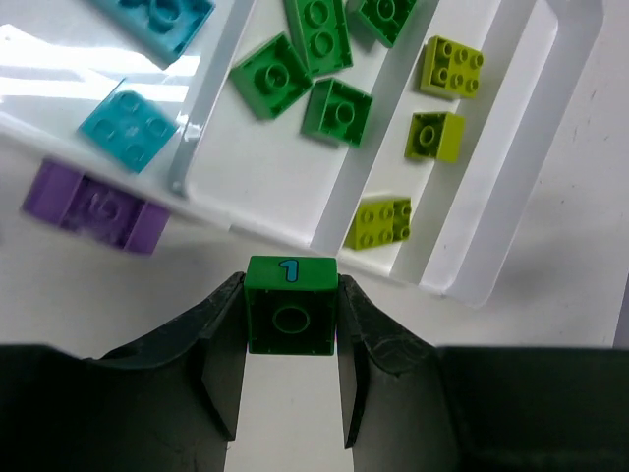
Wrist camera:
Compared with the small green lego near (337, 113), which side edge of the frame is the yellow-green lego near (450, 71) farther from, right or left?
Left.
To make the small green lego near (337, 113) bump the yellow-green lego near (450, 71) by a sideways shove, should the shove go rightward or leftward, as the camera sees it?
Rightward.
